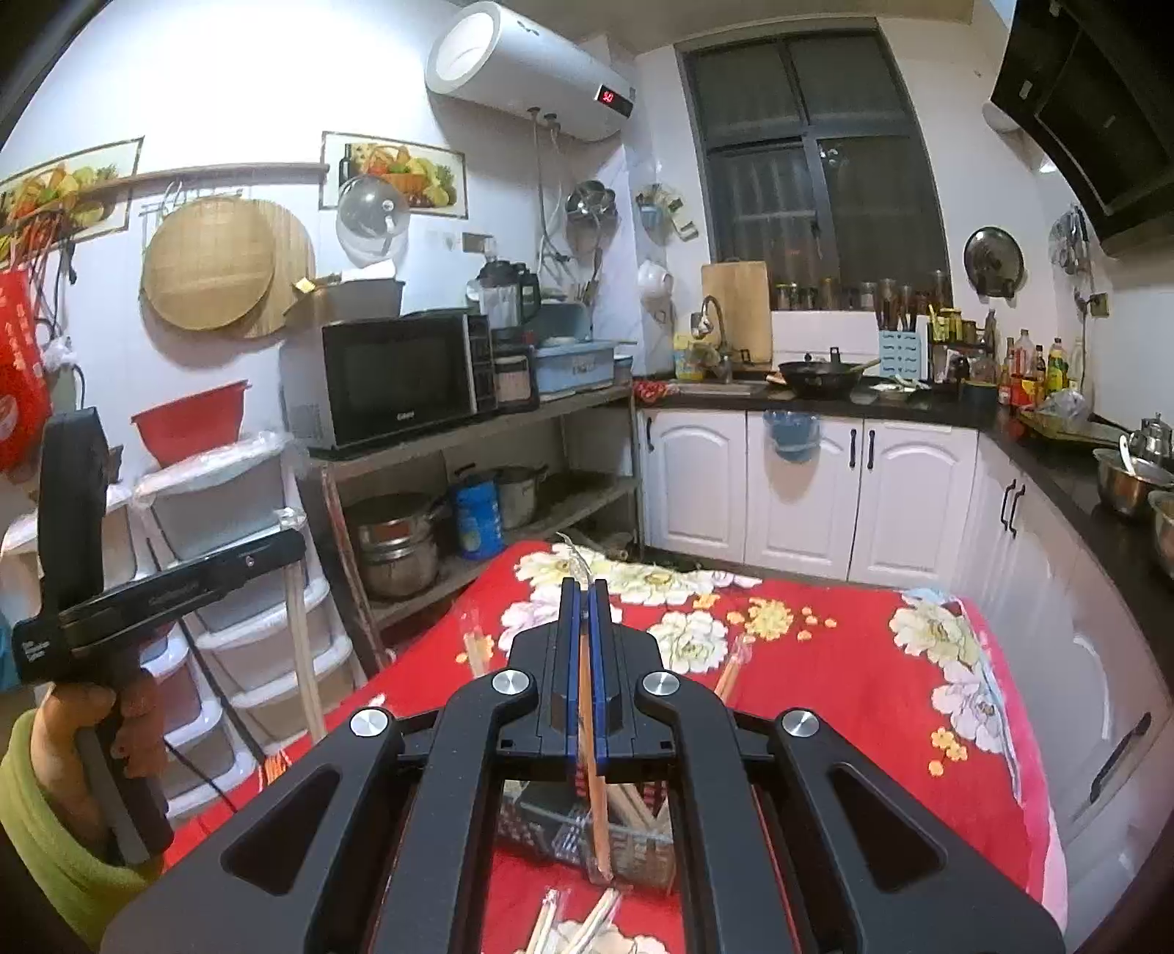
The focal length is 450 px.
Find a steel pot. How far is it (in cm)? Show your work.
Pixel: (515, 481)
Edges: (521, 467), (523, 525)
Apparent size = sqrt((523 - 521)^2 + (525 - 467)^2) = 58 px
Physical size: about 17.5 cm
Distance = focal length * physical size / apparent size = 450 * 17.5 / 58 = 135.8 cm
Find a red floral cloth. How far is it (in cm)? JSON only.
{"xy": [882, 664], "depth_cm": 40.7}
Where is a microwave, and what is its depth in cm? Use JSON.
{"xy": [368, 382], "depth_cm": 85.3}
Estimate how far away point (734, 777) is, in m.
0.054
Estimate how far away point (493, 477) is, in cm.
129.2
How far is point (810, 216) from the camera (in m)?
1.631
